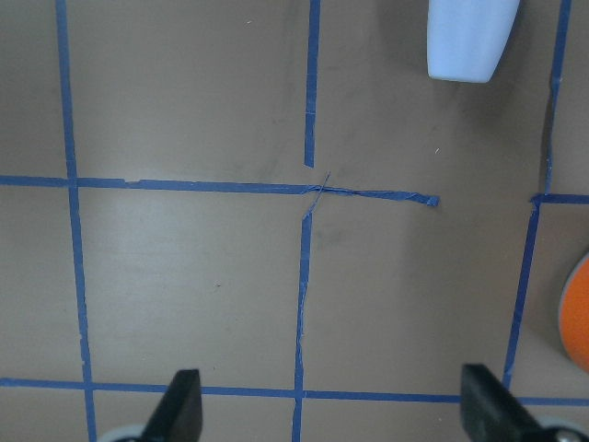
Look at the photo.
**Question:** Which object, the point at (303, 368) or the point at (295, 75), has more distance to the camera?
1) the point at (295, 75)
2) the point at (303, 368)
**Answer:** 2) the point at (303, 368)

**Question:** How much distance separates the camera from the point at (57, 121)?
1) 42.9cm
2) 27.5cm
3) 66.7cm
**Answer:** 1) 42.9cm

**Question:** Compute the depth of the point at (167, 267) in camera coordinates.
1) 46.2cm
2) 27.8cm
**Answer:** 1) 46.2cm

**Question:** How far away does the point at (167, 175) sit from the point where this was shot?
1) 24.1cm
2) 80.2cm
3) 44.0cm
4) 146.5cm
**Answer:** 3) 44.0cm

